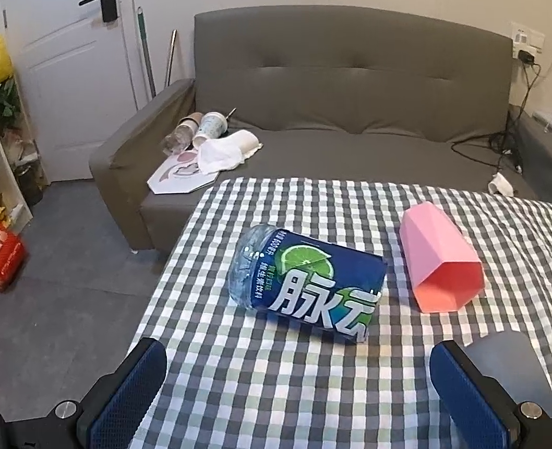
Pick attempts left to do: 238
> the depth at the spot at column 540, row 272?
About 274 millimeters.
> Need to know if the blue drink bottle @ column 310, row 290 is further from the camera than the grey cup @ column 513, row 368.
Yes.
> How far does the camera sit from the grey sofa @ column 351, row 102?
About 1024 millimeters.
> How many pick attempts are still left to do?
238 pick attempts
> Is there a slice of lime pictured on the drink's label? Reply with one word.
Yes
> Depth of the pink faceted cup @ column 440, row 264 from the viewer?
About 220 millimeters.
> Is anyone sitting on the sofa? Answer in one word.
No
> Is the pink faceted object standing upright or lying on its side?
It is lying on its side.
